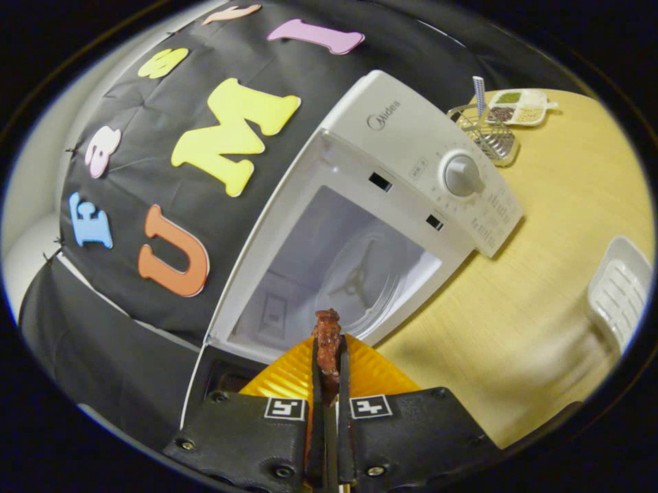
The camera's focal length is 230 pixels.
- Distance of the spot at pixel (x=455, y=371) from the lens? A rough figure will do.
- 18 cm
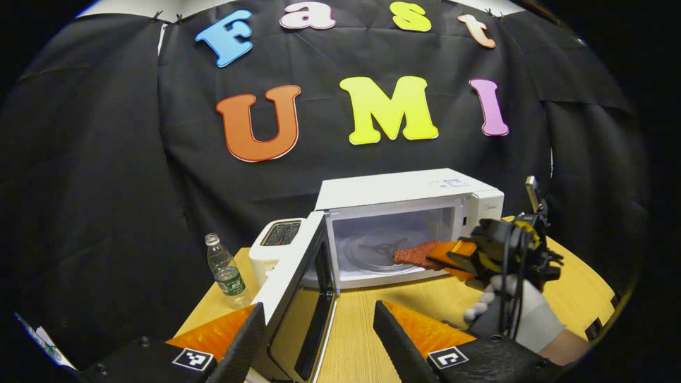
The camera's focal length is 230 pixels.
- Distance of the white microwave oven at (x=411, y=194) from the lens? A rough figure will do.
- 45 cm
